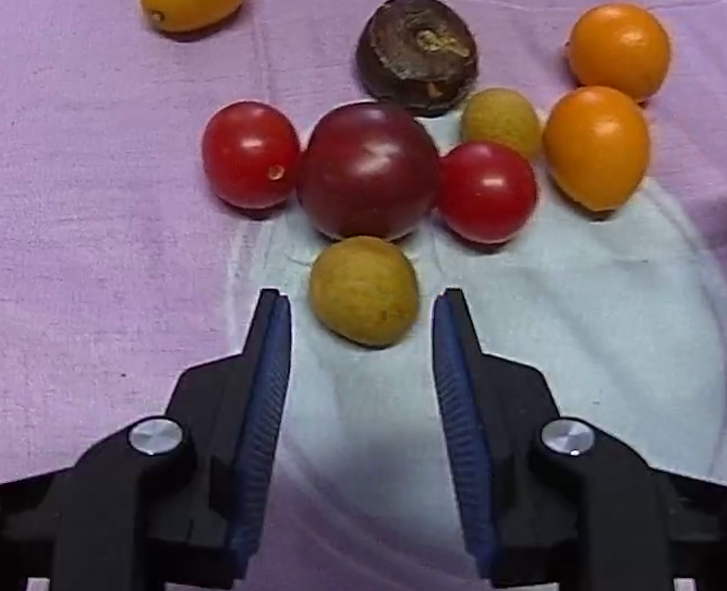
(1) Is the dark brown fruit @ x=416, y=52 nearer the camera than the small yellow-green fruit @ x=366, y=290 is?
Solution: No
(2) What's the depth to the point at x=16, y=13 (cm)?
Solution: 21.4 cm
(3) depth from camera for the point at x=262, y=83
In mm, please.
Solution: 216 mm
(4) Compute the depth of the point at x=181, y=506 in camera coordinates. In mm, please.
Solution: 77 mm
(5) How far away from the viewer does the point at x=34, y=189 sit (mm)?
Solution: 186 mm
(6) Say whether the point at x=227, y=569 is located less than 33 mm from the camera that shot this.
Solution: No
